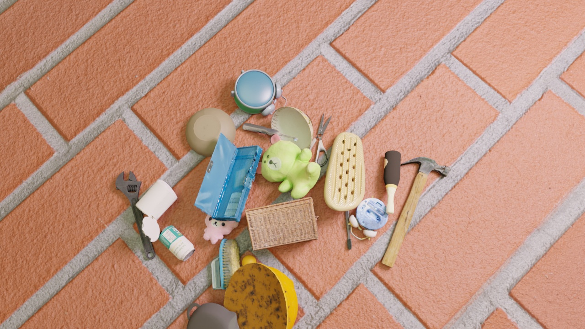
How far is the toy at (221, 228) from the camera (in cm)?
118.3
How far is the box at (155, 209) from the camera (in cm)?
116.8
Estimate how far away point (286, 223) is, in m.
1.094
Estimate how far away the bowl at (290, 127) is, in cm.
121.9
